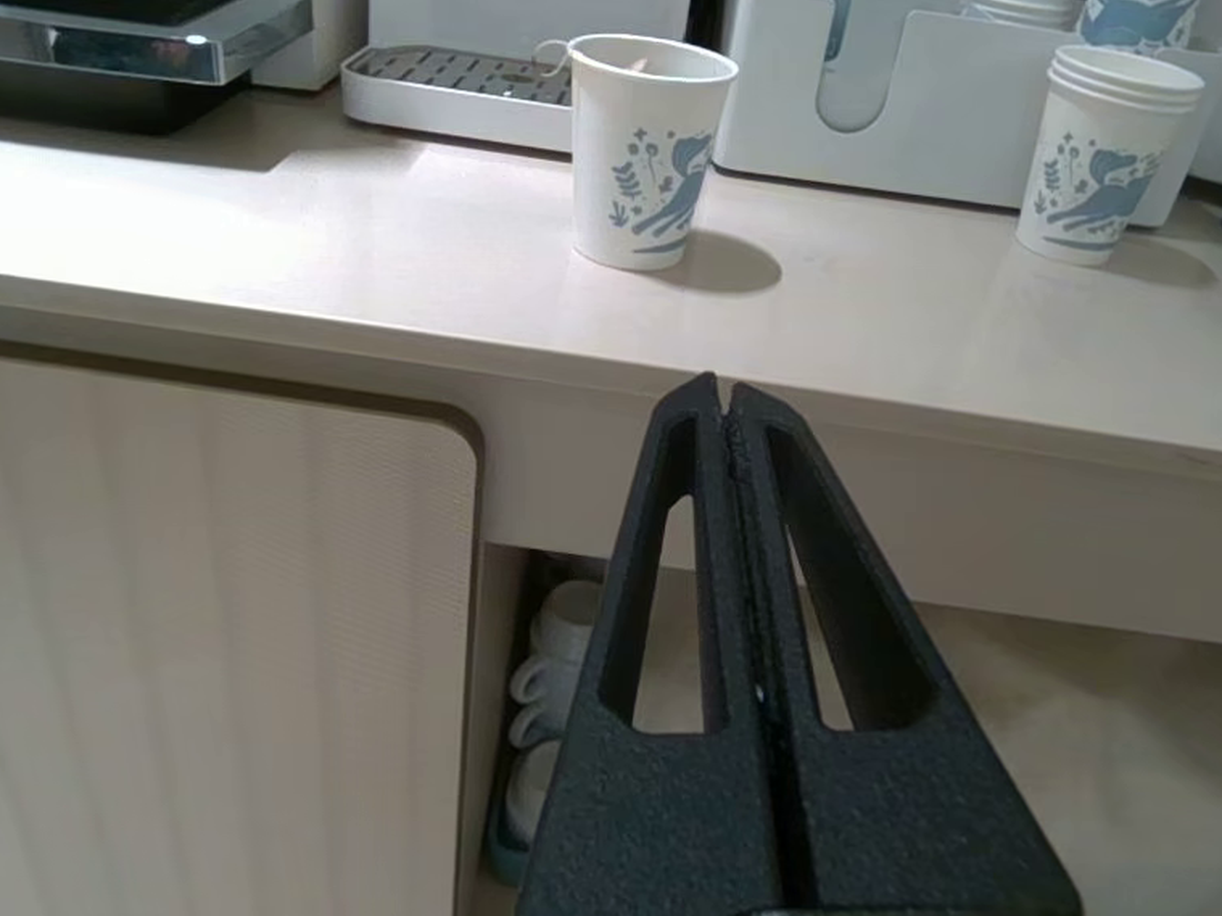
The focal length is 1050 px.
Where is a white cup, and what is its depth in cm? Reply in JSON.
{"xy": [651, 82], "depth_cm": 42.7}
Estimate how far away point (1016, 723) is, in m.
0.70
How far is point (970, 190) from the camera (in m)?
0.62
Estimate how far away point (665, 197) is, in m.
0.46
